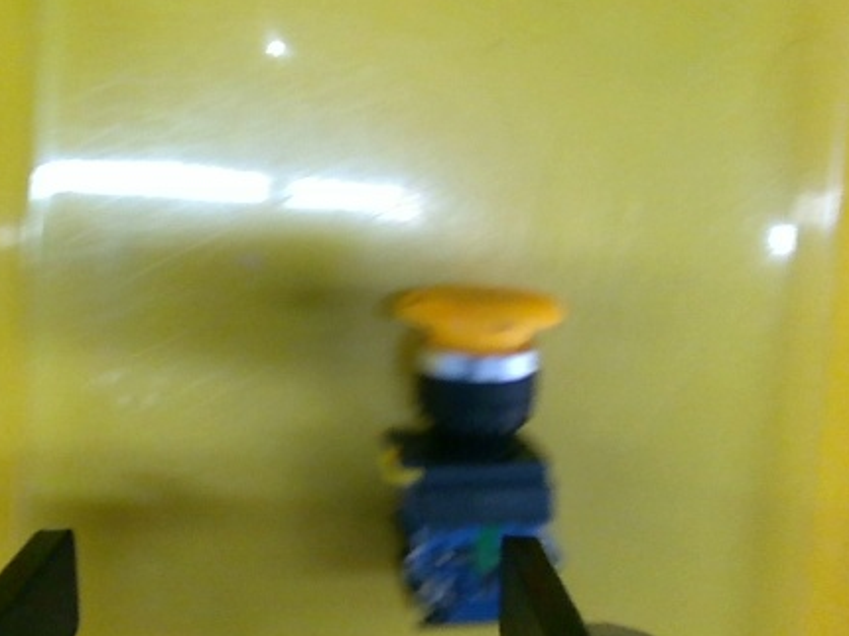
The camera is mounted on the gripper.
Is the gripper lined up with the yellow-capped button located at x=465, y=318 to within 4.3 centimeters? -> No
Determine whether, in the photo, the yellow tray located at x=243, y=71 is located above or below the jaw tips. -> Above
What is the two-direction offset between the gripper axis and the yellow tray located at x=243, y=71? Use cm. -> Left: 1.5 centimeters, then up: 10.9 centimeters
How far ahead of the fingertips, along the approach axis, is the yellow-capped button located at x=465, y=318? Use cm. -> 2.5 centimeters
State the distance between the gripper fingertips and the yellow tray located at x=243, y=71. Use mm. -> 118 millimeters
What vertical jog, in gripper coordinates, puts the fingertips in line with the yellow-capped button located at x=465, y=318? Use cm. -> Up: 4.8 centimeters
